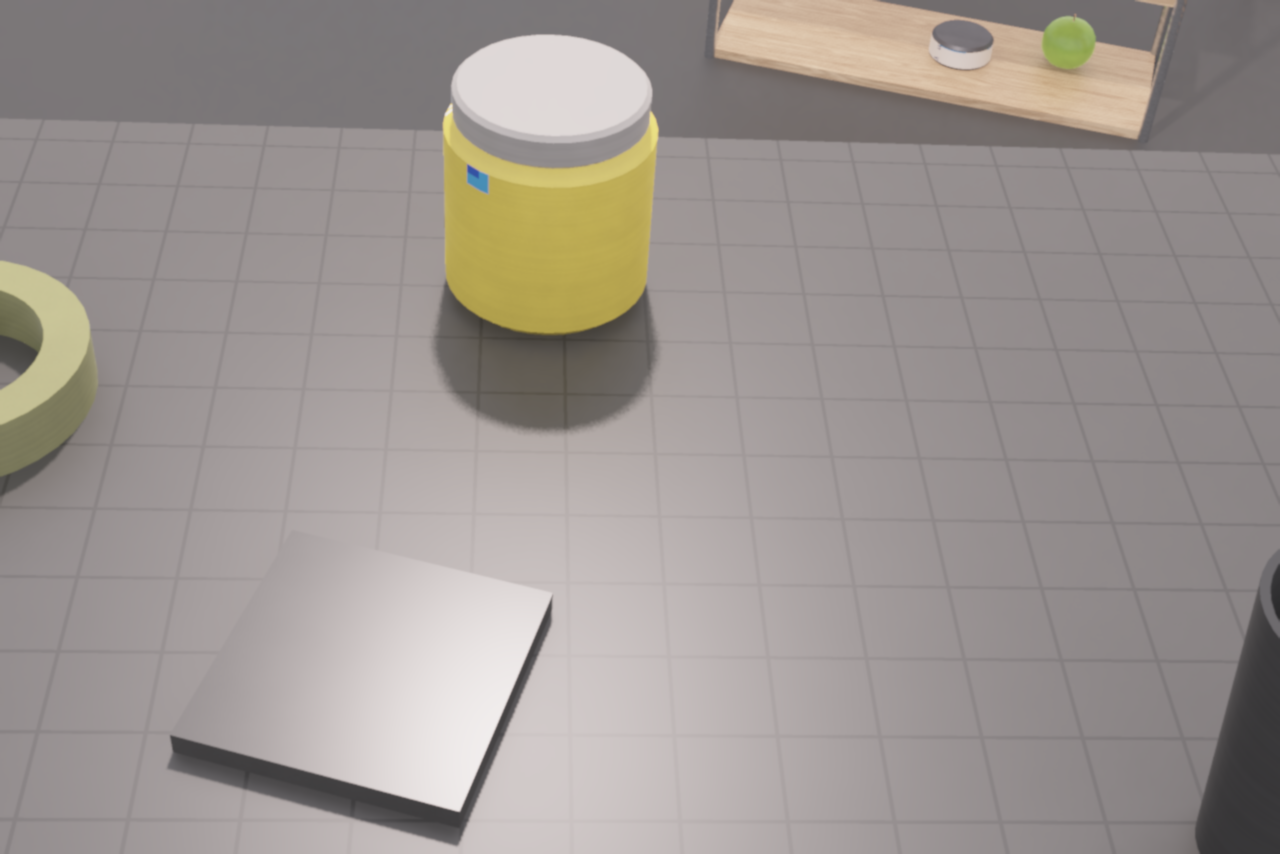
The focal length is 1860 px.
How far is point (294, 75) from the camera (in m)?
2.46
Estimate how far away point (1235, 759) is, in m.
0.56
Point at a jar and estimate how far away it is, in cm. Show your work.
Pixel: (548, 183)
Endpoints: (550, 35), (550, 334)
Size in pixels = 334 - 35 = 299 px
Actual size ≈ 12.2 cm
Distance = focal length · actual size / size in pixels = 1860 · 12.2 / 299 = 75.9 cm
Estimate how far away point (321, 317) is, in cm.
77.2
